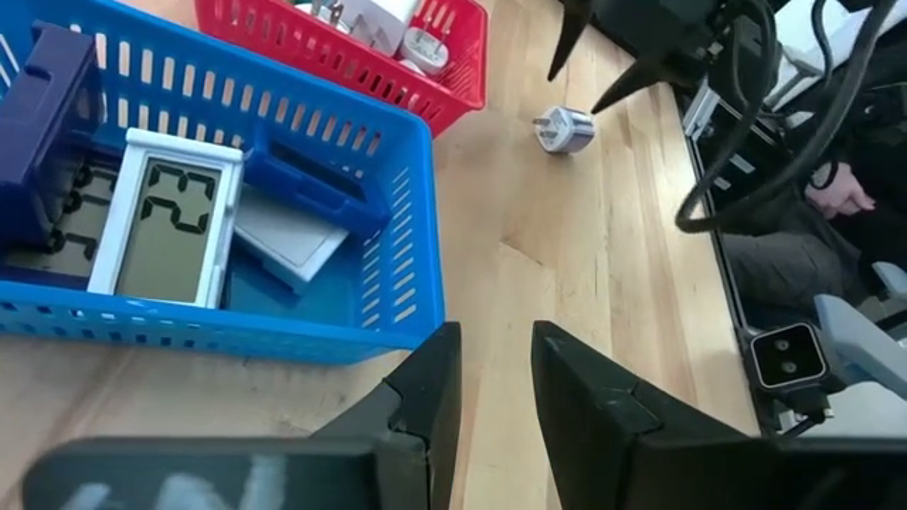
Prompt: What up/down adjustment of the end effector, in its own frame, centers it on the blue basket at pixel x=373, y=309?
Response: 0.031 m down

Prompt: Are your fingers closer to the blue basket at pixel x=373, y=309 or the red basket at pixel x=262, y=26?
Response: the blue basket

